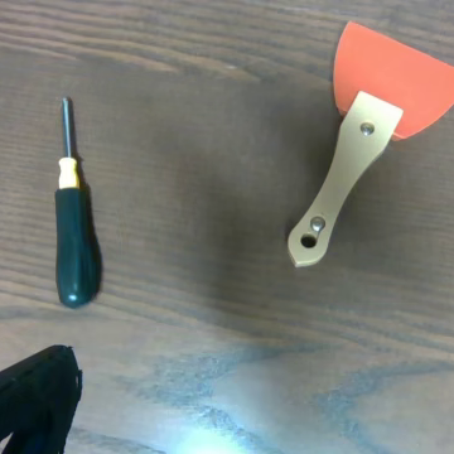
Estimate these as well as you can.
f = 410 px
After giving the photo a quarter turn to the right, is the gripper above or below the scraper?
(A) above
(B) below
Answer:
(A) above
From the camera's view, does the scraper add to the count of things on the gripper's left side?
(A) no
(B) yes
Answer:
(A) no
